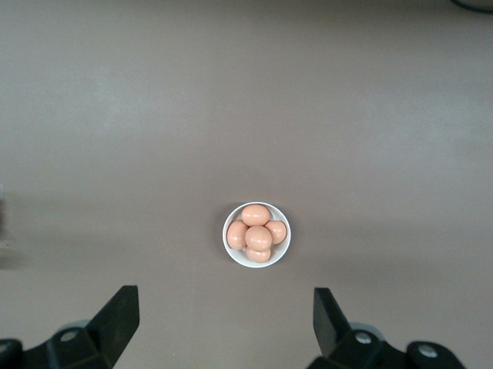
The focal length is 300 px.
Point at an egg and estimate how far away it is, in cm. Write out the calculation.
Pixel: (256, 214)
Edges: (242, 214), (269, 214)
Size in the image = 269 - 242 = 27 px
True size ≈ 4.8 cm
Depth = focal length * true size / size in the image = 300 * 4.8 / 27 = 53.3 cm
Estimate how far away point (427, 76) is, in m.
0.540
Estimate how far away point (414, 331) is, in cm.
59.8
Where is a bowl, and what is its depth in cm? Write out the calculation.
Pixel: (278, 250)
Edges: (223, 235), (290, 235)
Size in the image = 290 - 223 = 67 px
True size ≈ 12.1 cm
Depth = focal length * true size / size in the image = 300 * 12.1 / 67 = 54.2 cm
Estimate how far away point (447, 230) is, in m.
0.574
